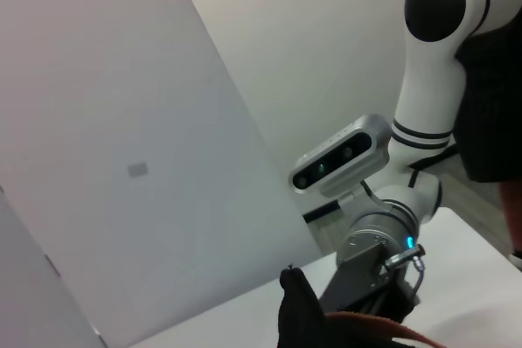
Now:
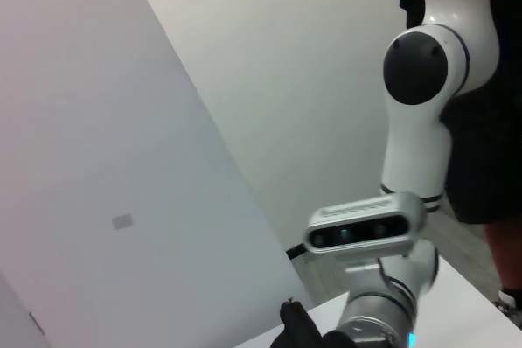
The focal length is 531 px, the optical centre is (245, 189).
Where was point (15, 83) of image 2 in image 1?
[32, 28]
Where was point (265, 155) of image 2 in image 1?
[280, 118]
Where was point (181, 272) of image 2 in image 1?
[193, 221]
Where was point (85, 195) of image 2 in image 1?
[100, 142]
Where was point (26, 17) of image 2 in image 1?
out of view
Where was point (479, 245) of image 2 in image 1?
[493, 212]
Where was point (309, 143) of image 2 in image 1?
[326, 108]
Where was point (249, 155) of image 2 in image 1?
[264, 118]
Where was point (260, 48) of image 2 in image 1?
[278, 8]
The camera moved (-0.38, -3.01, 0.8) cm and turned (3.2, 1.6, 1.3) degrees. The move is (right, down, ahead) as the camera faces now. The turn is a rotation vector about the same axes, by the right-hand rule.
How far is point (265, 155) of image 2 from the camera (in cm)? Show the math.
Same point in image 1: (280, 118)
Lens distortion: small
Without the rotation = (280, 118) rotated by (-3.2, -1.6, -1.3) degrees = (264, 147)
Parallax in y = 147 - 155 = -8 px, too small to triangulate
Estimated depth: about 247.7 cm
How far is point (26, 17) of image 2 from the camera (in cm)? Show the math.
Same point in image 1: out of view, so can't triangulate
Estimated depth: about 78.8 cm
